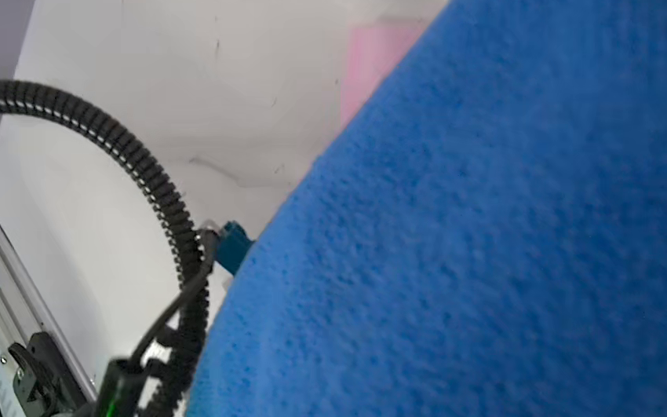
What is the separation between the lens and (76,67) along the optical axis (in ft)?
1.299

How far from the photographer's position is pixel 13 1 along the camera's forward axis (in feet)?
1.486

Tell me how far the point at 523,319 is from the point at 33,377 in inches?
17.47

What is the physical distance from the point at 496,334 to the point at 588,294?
0.039 feet

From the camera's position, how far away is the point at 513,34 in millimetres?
86

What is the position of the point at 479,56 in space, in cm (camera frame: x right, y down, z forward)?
(2.2, -2.1, 8.7)

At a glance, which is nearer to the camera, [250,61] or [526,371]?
[526,371]

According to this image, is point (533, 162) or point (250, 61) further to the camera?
point (250, 61)

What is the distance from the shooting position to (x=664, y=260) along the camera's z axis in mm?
69

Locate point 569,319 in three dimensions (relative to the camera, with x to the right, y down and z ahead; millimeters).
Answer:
(29, 13, 68)

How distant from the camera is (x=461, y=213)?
77 millimetres

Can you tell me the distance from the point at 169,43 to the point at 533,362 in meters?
0.321

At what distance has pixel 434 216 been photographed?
3.11 inches

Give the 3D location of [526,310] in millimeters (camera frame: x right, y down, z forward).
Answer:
(25, 13, 69)

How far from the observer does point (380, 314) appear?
7.5cm

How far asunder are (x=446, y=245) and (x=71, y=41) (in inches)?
15.94

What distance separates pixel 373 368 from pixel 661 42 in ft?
0.180

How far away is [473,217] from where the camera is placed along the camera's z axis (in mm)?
76

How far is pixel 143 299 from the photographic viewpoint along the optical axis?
1.136ft

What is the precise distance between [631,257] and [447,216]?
0.91 inches
